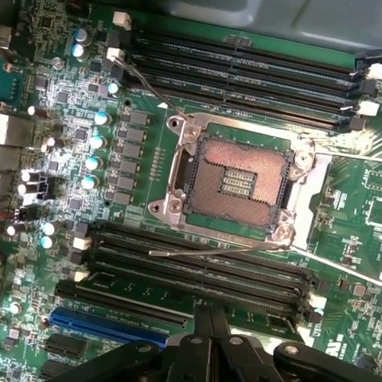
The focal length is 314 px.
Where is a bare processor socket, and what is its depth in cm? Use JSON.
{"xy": [234, 182], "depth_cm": 20.0}
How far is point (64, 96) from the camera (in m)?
0.204
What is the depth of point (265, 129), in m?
0.197
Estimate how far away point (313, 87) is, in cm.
18.7
